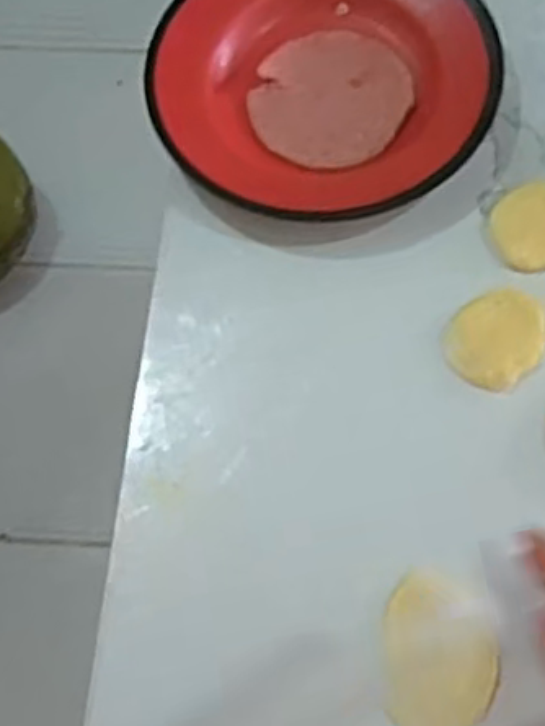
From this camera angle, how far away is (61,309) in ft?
5.12

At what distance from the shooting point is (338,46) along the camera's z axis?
622 millimetres

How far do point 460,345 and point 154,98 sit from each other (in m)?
0.24

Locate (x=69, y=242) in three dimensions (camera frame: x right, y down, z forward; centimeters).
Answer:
(-30.8, -18.6, 154.8)

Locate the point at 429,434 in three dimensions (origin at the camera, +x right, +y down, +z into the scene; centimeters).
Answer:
(8.4, 3.8, 53.6)

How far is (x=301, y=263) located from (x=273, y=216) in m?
0.04

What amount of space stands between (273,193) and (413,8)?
150mm

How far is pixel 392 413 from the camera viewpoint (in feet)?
1.78

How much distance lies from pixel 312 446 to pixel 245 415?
3.9 centimetres

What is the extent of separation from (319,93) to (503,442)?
0.25 meters

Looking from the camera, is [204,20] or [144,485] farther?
[204,20]

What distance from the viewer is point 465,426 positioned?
53.4 cm

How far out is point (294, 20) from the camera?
23.95 inches

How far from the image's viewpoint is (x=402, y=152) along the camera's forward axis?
1.955 feet

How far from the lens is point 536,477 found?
0.52 m

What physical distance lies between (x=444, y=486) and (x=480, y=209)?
0.540ft

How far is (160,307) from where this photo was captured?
568 millimetres

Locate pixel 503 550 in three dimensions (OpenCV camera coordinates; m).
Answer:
(0.118, 0.095, 0.513)

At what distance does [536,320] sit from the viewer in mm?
545

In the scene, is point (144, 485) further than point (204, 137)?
No
